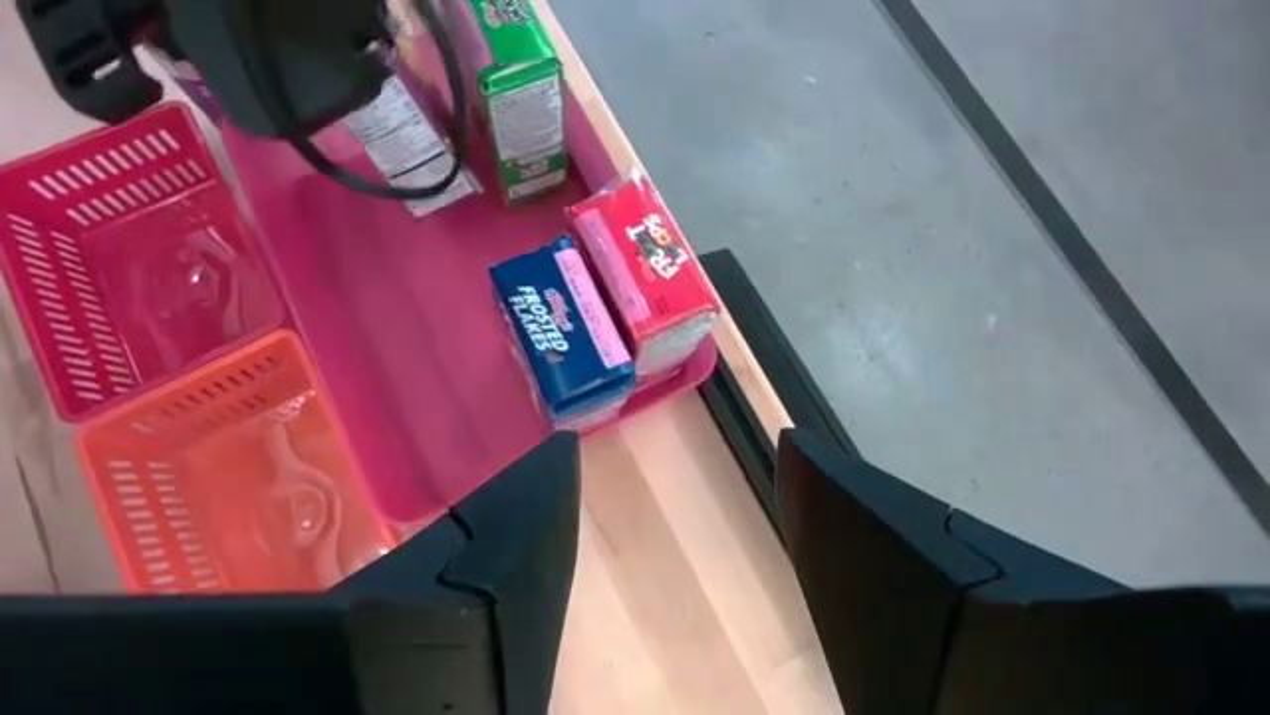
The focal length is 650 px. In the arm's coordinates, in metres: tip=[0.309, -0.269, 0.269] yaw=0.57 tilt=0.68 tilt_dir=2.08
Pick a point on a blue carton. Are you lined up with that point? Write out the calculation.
Blue carton: pixel (560, 326)
Where the gripper would land if it went straight down: (628, 540)
Gap right in the picture ≈ -0.034 m
Gap up in the picture ≈ 0.077 m
Picture right, in the arm's axes = (cos(yaw), sin(yaw)) = (cos(0.57), sin(0.57)) = (0.842, 0.540)
Picture up, in the arm's axes = (-sin(yaw), cos(yaw)) = (-0.540, 0.842)
Move = gap right * picture right + gap up * picture up = -0.034 * (0.842, 0.540) + 0.077 * (-0.540, 0.842) = (-0.070, 0.046) m
New position = tip + move = (0.309, -0.269) + (-0.070, 0.046) = (0.239, -0.223) m
Length of the move = sqrt((-0.070)^2 + 0.046^2) = 0.084 m
Lined up (within 0.02 m)? 0.084 >= 0.02, so no
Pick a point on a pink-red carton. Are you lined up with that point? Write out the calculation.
Pink-red carton: pixel (645, 273)
Where the gripper would land if it went straight down: (628, 540)
Gap right in the picture ≈ 0.000 m
Gap up in the picture ≈ 0.102 m
Picture right, in the arm's axes = (cos(yaw), sin(yaw)) = (cos(0.57), sin(0.57)) = (0.842, 0.540)
Picture up, in the arm's axes = (-sin(yaw), cos(yaw)) = (-0.540, 0.842)
Move = gap right * picture right + gap up * picture up = 0.000 * (0.842, 0.540) + 0.102 * (-0.540, 0.842) = (-0.055, 0.086) m
New position = tip + move = (0.309, -0.269) + (-0.055, 0.086) = (0.254, -0.183) m
Length of the move = sqrt((-0.055)^2 + 0.086^2) = 0.102 m
Lined up (within 0.02 m)? 0.102 >= 0.02, so no
